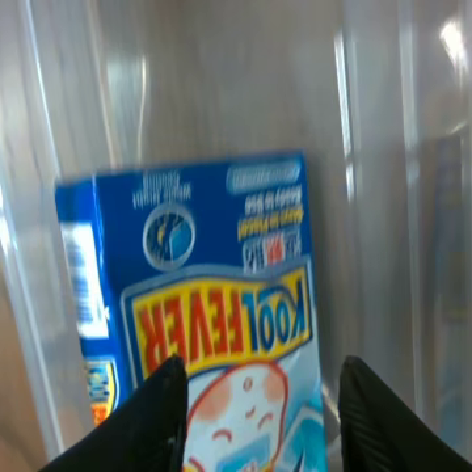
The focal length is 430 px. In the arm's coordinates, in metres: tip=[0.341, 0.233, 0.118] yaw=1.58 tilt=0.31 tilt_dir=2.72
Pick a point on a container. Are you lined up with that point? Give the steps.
Container: at (117, 84)
Where the gripper would land: (239, 294)
Error right in the picture ≈ -0.054 m
Error up in the picture ≈ 0.088 m
Picture right, in the arm's axes = (cos(yaw), sin(yaw)) = (cos(1.58), sin(1.58)) = (-0.009, 1.000)
Picture up, in the arm's axes = (-sin(yaw), cos(yaw)) = (-1.000, -0.009)
Move = error right × picture right + error up × picture up = -0.054 × (-0.009, 1.000) + 0.088 × (-1.000, -0.009) = (-0.088, -0.055) m
Target = tip + move = (0.341, 0.233) + (-0.088, -0.055) = (0.253, 0.178) m
Distance to move = √((-0.088)² + (-0.055)²) = 0.104 m
Lined up (within 0.02 m)? 0.104 ≥ 0.02, so no
